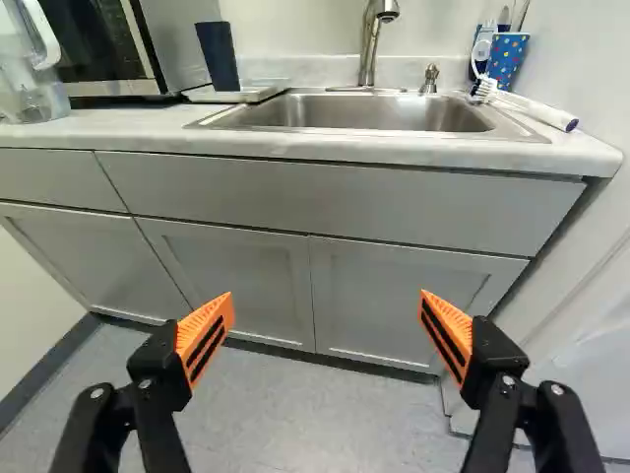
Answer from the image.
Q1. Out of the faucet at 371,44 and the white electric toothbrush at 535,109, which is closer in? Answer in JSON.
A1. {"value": "white electric toothbrush"}

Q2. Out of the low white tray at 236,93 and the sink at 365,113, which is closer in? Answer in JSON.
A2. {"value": "low white tray"}

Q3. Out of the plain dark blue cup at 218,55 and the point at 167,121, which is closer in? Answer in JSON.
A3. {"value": "point at 167,121"}

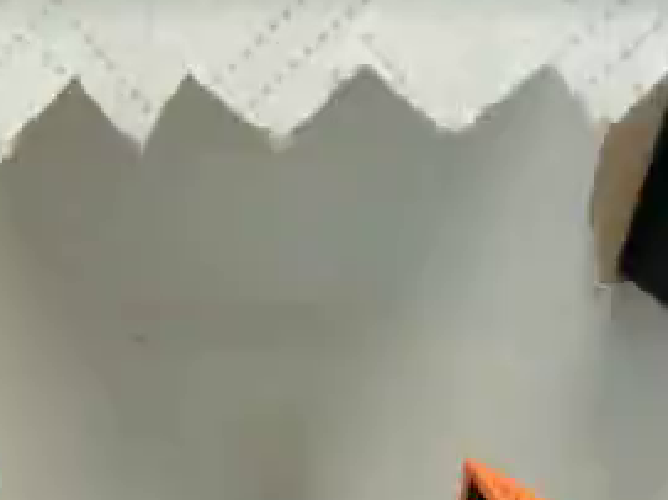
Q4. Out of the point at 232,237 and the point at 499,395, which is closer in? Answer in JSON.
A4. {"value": "point at 232,237"}

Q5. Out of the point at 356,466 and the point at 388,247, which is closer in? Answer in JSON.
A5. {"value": "point at 388,247"}

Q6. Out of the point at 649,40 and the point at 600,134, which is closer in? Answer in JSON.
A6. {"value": "point at 649,40"}

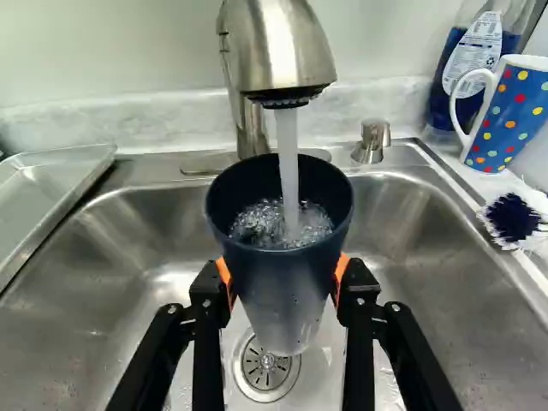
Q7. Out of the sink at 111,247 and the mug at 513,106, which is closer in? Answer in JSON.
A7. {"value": "mug"}

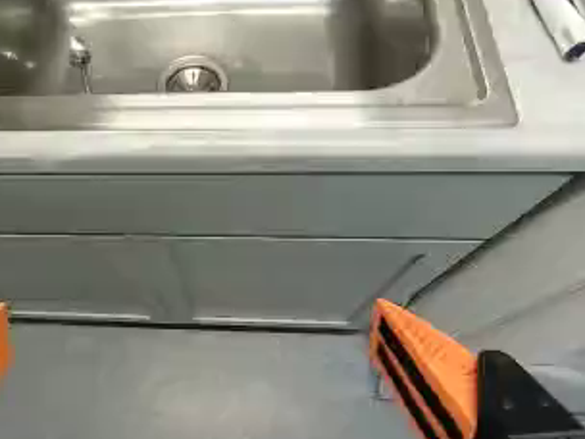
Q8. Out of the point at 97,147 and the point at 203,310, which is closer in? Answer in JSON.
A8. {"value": "point at 97,147"}

